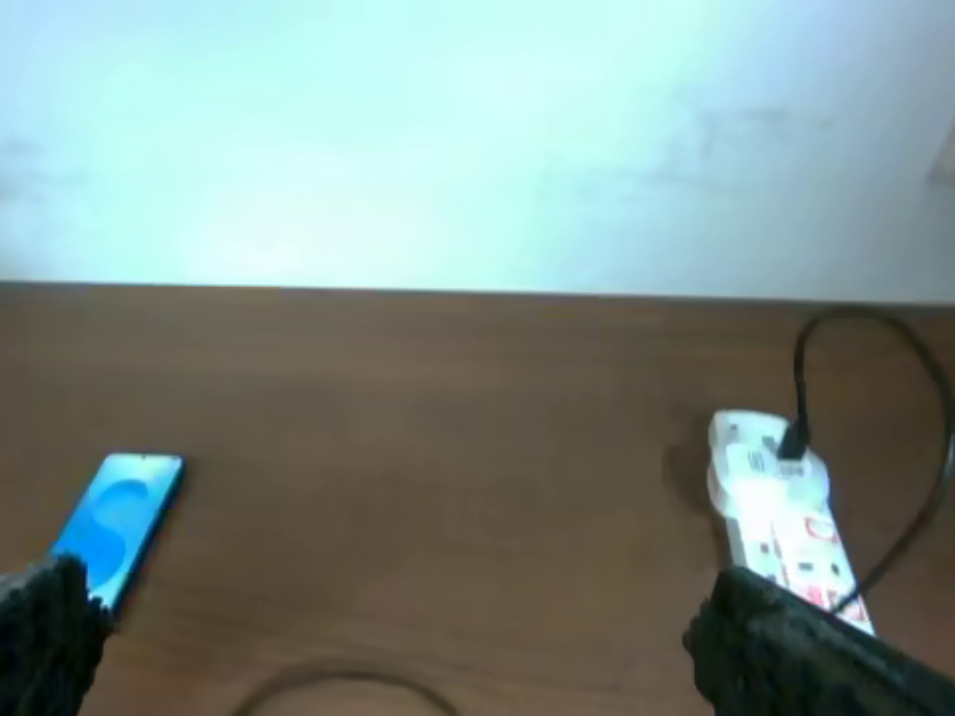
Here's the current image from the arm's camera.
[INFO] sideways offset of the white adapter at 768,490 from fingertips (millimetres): 240 to the right
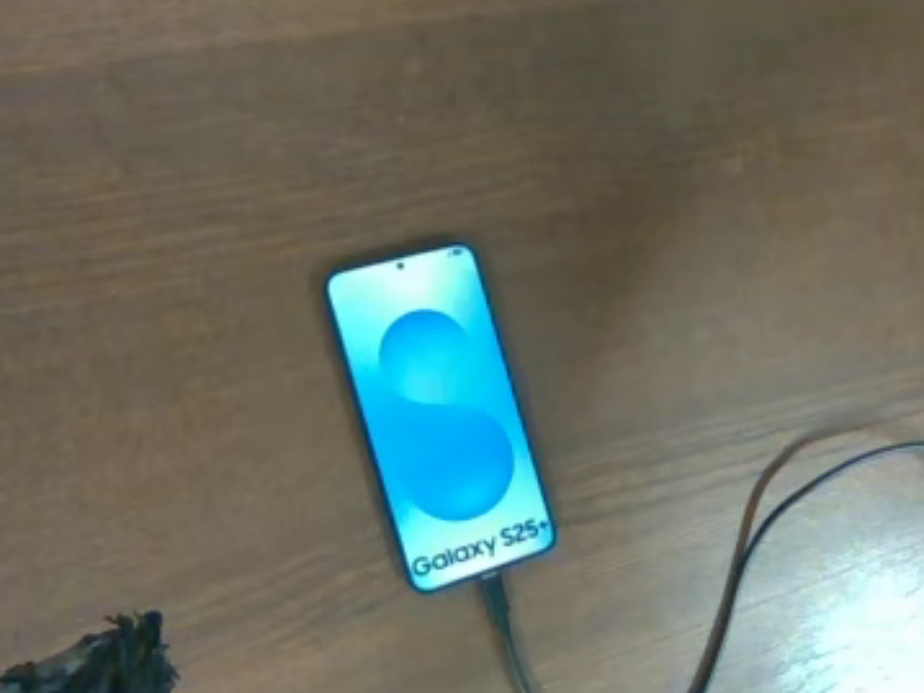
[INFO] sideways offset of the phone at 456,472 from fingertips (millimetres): 54 to the left
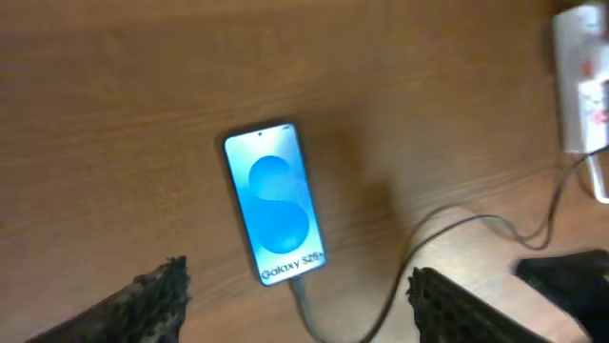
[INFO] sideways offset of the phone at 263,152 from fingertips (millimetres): 41 to the left
